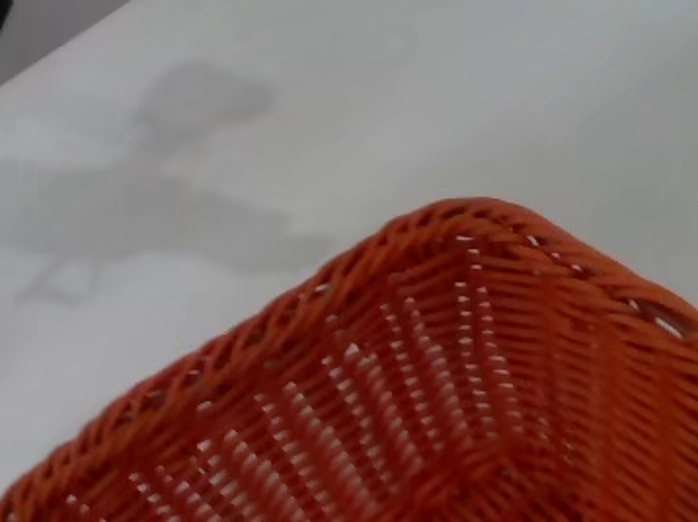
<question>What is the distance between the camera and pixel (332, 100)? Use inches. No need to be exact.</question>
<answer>26 inches.</answer>
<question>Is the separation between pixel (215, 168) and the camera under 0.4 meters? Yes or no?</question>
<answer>No.</answer>
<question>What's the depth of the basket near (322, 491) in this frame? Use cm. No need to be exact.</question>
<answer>42 centimeters.</answer>
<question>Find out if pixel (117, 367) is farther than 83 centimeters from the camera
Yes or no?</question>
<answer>No.</answer>
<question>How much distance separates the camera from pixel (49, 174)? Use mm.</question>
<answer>722 millimeters.</answer>
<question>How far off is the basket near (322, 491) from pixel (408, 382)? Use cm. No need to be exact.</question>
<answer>5 centimeters.</answer>
